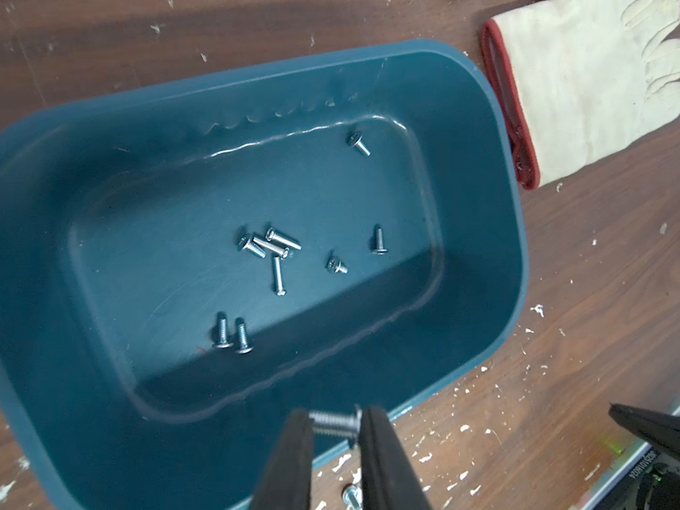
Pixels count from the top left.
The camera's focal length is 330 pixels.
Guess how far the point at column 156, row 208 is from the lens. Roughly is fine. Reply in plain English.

I'd estimate 7in.

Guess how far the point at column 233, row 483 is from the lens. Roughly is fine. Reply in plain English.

I'd estimate 6in.

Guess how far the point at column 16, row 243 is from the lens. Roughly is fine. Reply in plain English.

I'd estimate 5in.

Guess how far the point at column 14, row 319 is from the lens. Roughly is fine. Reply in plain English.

I'd estimate 5in.

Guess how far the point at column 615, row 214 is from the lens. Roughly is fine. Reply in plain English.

I'd estimate 13in.

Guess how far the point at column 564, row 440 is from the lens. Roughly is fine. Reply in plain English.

I'd estimate 13in.

